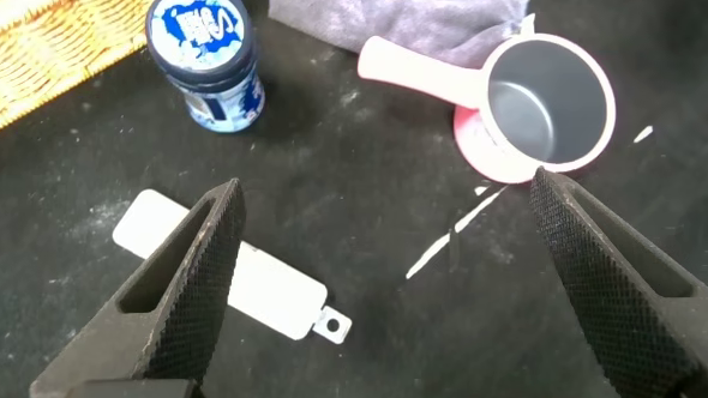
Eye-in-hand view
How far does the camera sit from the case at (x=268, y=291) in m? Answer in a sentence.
The distance between the lens and the case at (x=268, y=291) is 0.227 meters.
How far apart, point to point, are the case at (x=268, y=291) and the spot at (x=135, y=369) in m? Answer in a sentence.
The straight-line distance between the case at (x=268, y=291) and the spot at (x=135, y=369) is 0.166 meters.
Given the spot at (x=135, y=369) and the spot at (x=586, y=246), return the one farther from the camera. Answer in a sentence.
Of the spot at (x=135, y=369) and the spot at (x=586, y=246), the camera is farther from the spot at (x=586, y=246).
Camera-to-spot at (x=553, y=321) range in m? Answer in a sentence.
From where the picture was taken, the spot at (x=553, y=321) is about 0.263 meters away.
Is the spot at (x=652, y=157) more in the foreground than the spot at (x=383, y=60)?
no
